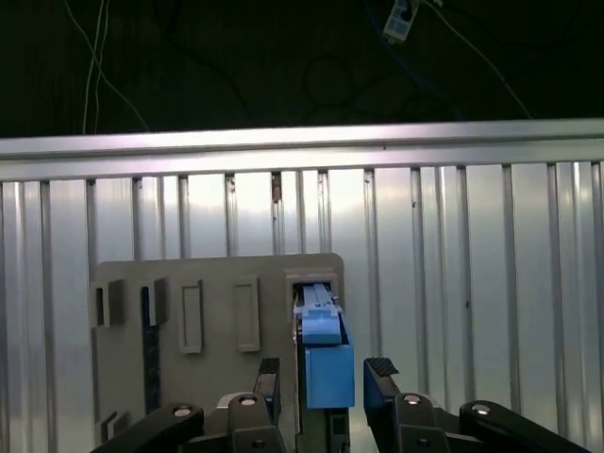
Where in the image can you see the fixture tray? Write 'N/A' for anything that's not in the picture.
(218,284)
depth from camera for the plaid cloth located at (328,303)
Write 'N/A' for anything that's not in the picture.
N/A
